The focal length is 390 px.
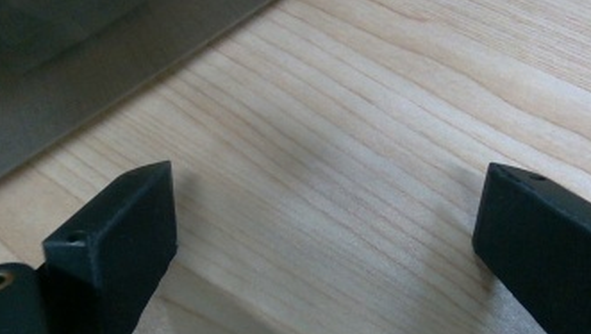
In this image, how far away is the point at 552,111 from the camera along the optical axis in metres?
0.122

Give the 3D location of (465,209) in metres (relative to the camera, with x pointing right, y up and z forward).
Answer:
(0.046, -0.012, 0.106)

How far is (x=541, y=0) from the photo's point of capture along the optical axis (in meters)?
0.146

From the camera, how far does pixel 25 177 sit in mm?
109

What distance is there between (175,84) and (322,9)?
0.060m

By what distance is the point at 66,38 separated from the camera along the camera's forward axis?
3.71 inches

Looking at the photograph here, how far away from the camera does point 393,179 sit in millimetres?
111

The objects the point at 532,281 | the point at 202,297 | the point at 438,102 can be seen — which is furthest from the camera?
the point at 438,102

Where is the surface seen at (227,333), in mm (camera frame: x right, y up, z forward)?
(-16, -39, 91)

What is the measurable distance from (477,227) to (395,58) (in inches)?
2.47

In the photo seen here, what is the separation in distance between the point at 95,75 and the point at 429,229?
101 millimetres

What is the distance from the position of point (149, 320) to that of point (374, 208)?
0.209 ft

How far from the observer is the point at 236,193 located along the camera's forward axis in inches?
4.25

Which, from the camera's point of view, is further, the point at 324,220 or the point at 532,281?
the point at 324,220

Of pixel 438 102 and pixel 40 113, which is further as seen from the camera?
pixel 438 102

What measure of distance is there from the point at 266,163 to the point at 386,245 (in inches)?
1.58

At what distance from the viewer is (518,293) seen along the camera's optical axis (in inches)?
3.02

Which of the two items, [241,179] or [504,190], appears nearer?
[504,190]

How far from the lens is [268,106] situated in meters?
0.122

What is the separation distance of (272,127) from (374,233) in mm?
43

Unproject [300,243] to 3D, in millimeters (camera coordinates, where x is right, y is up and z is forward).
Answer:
(1, -20, 101)

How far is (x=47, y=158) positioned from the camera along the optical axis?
112 millimetres

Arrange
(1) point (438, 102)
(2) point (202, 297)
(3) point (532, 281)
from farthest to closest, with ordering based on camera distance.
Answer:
(1) point (438, 102), (2) point (202, 297), (3) point (532, 281)
